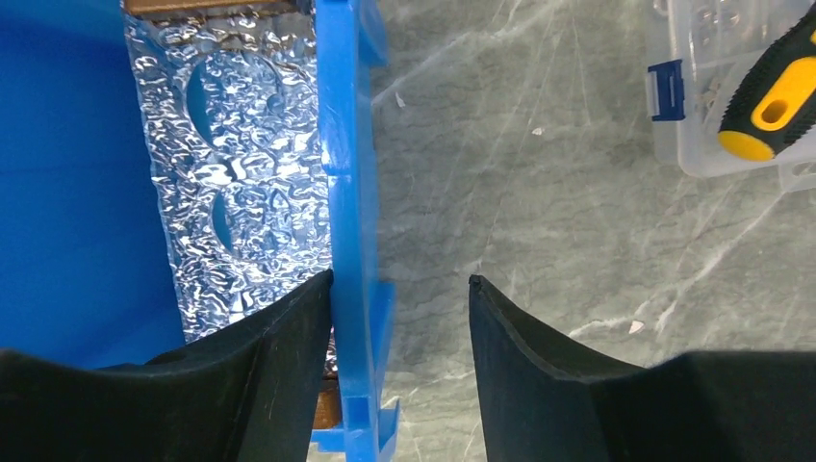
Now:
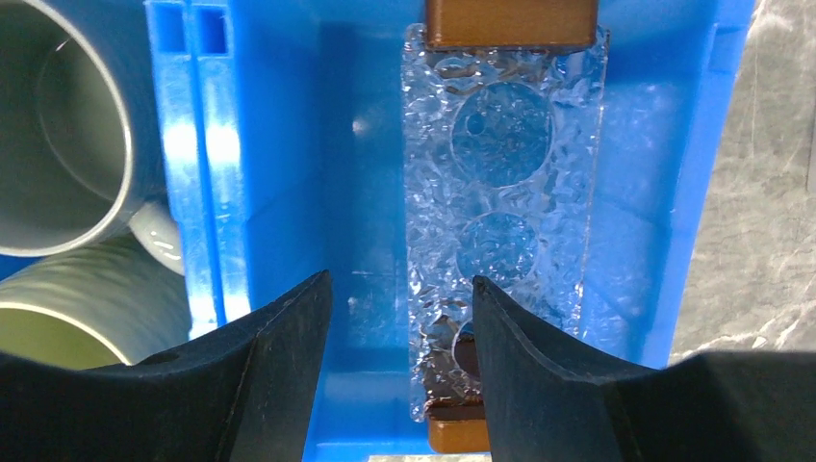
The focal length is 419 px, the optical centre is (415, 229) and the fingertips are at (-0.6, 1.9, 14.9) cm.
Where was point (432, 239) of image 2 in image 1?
[185, 210]
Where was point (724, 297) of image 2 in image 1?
[587, 278]
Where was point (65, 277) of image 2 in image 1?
out of view
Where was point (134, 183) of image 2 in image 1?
out of view
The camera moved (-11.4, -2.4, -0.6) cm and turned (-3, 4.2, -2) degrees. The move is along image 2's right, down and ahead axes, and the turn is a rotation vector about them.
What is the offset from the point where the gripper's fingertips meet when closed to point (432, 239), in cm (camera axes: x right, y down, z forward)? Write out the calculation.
Same point in image 1: (185, 210)
Lens distortion: small
Without the rotation = (185, 210) rotated by (3, -4.2, 2) degrees = (143, 178)
Disparity in x = 143 - 432 = -289 px
Pixels from centre = 143 - 415 = -272 px
Depth = (focal length · move right - pixels from centre · move ahead) / disparity = (419 · (-11.4) - (-272) · (-0.6)) / (-289) = (-4776.6 - 163.2) / (-289) = -4939.8 / (-289) = 17.1 cm
Right of the camera = (x - centre x) · depth / focal length = (432 - 415) · 17.1 / 419 = 0.7 cm
Down from the camera = (y - centre y) · depth / focal length = (239 - 229) · 17.1 / 419 = 0.4 cm
Offset = (right, down, depth) - fingertips = (0.7, 0.4, 17.1) - (-0.6, 1.9, 14.9) = (1.3, -1.5, 2.2) cm
Between the fingers? no
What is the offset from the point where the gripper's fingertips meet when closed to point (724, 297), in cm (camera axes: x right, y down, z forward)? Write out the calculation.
Same point in image 1: (587, 278)
Lens distortion: small
Without the rotation = (587, 278) rotated by (3, -4.2, 2) degrees = (550, 260)
Disparity in x = 550 - 724 = -174 px
Pixels from centre = 550 - 415 = 135 px
Depth = (focal length · move right - pixels from centre · move ahead) / disparity = (419 · (-11.4) - 135 · (-0.6)) / (-174) = (-4776.6 - (-81)) / (-174) = -4695.6 / (-174) = 27.0 cm
Right of the camera ≈ 20.2 cm
Down from the camera ≈ 4.5 cm
Offset = (right, down, depth) - fingertips = (20.2, 4.5, 27.0) - (-0.6, 1.9, 14.9) = (20.8, 2.6, 12.1) cm
Between the fingers? no
